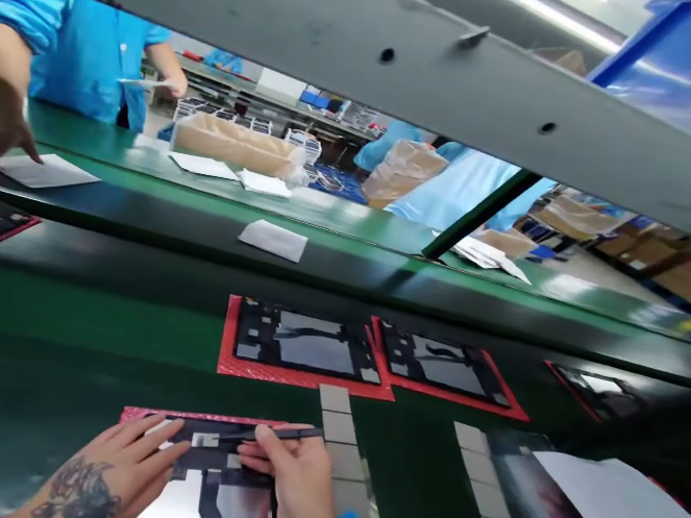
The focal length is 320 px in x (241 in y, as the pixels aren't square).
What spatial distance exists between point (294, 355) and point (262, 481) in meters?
0.214

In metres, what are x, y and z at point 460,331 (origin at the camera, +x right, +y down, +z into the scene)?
(0.272, 0.244, 0.896)

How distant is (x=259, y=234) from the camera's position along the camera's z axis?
779mm

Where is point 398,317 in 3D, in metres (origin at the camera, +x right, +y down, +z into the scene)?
(0.110, 0.179, 0.780)

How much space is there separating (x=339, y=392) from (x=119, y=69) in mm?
1359

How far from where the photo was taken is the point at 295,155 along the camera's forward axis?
139.1cm

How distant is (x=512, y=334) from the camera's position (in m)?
1.069

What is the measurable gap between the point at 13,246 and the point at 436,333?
856mm

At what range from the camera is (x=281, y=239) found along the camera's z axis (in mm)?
817

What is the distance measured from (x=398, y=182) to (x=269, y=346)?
3.632 meters

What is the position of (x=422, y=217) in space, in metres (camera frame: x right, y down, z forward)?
(0.338, -0.254, 1.734)

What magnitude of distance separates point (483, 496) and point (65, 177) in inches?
41.03

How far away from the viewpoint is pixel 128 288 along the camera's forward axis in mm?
432

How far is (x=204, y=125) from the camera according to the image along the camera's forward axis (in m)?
1.406

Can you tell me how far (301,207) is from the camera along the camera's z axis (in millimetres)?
1130

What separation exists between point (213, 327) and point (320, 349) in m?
0.186

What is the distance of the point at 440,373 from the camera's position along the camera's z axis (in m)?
0.671

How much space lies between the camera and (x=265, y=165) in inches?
49.20
